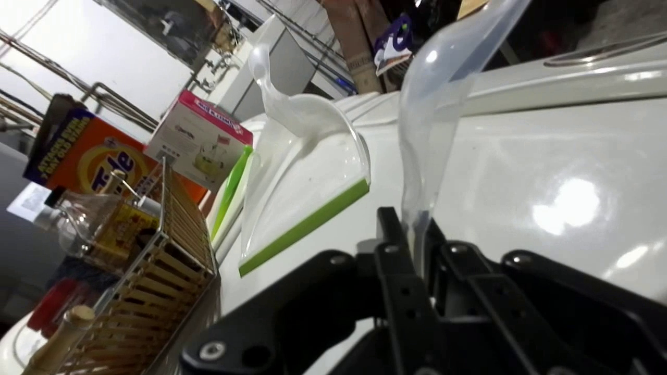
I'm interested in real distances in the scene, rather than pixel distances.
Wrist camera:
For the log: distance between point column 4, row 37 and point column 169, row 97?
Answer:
about 71.5cm
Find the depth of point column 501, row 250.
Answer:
about 20.0cm
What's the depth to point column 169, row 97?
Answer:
about 210.8cm
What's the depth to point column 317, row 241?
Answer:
about 35.0cm
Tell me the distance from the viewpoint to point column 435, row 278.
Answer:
about 13.6cm
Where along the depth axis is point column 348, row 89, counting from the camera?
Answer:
about 254.2cm
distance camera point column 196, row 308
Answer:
about 48.0cm
